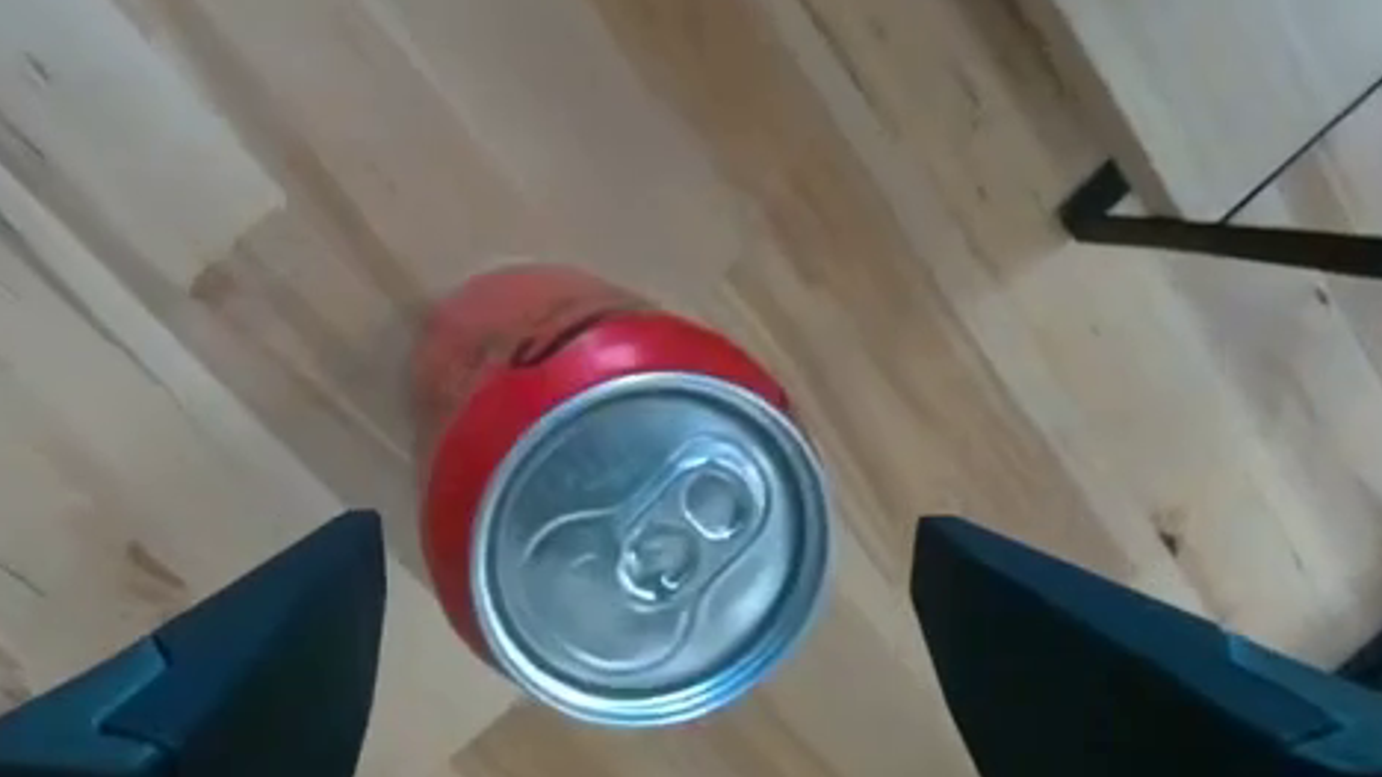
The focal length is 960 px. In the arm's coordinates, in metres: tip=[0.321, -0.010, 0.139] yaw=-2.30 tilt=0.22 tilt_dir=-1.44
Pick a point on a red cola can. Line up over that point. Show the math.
Red cola can: at (624, 521)
Where the gripper would land: (628, 483)
Gap right in the image: about 0.000 m
Gap up in the image: about -0.006 m
Image right, in the arm's axes = (cos(yaw), sin(yaw)) = (cos(-2.30), sin(-2.30)) = (-0.666, -0.746)
Image up, in the arm's axes = (-sin(yaw), cos(yaw)) = (0.746, -0.666)
Move = gap right * image right + gap up * image up = 0.000 * (-0.666, -0.746) + (-0.006) * (0.746, -0.666) = (-0.004, 0.004) m
Goal = tip + move = (0.321, -0.010) + (-0.004, 0.004) = (0.317, -0.006) m
Distance to move = sqrt((-0.004)^2 + 0.004^2) = 0.006 m
Lined up before the move (within 0.02 m)? 0.006 < 0.02, so yes
